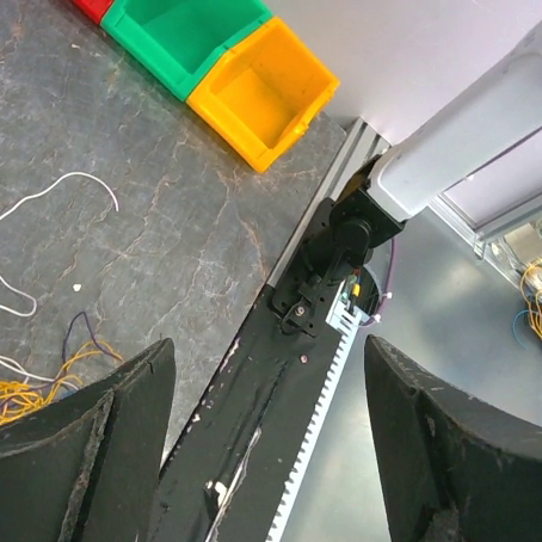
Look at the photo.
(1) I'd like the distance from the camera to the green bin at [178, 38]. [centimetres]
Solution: 60.3
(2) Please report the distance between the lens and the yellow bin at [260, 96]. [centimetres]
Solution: 64.8
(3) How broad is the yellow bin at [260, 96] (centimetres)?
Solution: 12.3
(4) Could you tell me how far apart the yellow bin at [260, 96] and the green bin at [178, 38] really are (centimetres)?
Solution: 12.8
